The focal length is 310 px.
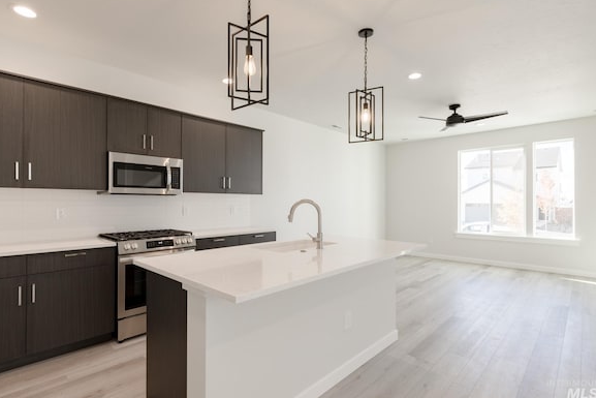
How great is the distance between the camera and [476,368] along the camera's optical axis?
2.59 metres

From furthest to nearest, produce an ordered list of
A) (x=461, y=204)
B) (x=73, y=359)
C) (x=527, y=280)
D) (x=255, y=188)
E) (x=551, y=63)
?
1. (x=461, y=204)
2. (x=527, y=280)
3. (x=255, y=188)
4. (x=551, y=63)
5. (x=73, y=359)

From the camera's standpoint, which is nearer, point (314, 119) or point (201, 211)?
point (201, 211)

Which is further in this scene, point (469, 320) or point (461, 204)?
point (461, 204)

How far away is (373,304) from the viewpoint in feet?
9.13

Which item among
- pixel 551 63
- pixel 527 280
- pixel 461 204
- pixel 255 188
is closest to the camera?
pixel 551 63

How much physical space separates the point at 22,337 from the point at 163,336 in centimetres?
150

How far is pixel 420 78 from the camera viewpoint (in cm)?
368

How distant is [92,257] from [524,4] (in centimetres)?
403

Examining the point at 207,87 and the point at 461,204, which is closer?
the point at 207,87

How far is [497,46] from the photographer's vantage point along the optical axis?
9.63 ft

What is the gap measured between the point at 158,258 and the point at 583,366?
3.44 meters

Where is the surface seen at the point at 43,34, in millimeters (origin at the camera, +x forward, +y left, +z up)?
(2673, 2203, 1424)

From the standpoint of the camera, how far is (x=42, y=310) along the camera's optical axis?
2554mm

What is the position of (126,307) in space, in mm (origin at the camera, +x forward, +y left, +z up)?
(2973, 1637, -1034)

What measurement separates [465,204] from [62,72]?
24.5 feet

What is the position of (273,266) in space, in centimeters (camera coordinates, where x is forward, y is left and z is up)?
(186, 15, -40)

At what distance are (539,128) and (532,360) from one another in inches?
197

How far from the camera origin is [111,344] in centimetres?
293

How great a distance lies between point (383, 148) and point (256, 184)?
4643mm

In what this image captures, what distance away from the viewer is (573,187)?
5748 mm

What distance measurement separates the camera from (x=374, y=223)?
7747 millimetres

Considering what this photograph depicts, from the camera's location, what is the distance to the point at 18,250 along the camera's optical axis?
2433 mm
